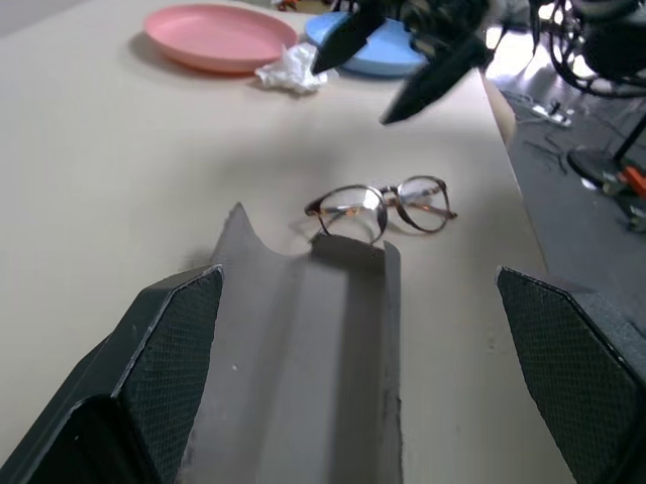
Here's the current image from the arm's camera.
Depth reading at the spot at pixel [298, 377]? Report lengths in centimeters. Tell me briefly.
=> Depth: 21.3 cm.
What is the distance between the camera and the spot at pixel [320, 112]? Report lengths in centimeters. Answer in a sentence.
=> The camera is 43.5 cm from the spot at pixel [320, 112].
Looking at this photo, is the spot at pixel [486, 50] or the spot at pixel [569, 330] farther from where the picture was taken? Answer in a sentence.
=> I think the spot at pixel [486, 50].
I'm wondering how far the spot at pixel [298, 377] is from the spot at pixel [320, 112]. Report lengths in centimeters. Answer in a sentence.
=> The distance is about 31.0 cm.
From where this photo was taken, how far away is the spot at pixel [608, 464]? Report lengths in centimeters. Answer in a sentence.
=> I'd estimate 6.3 cm.
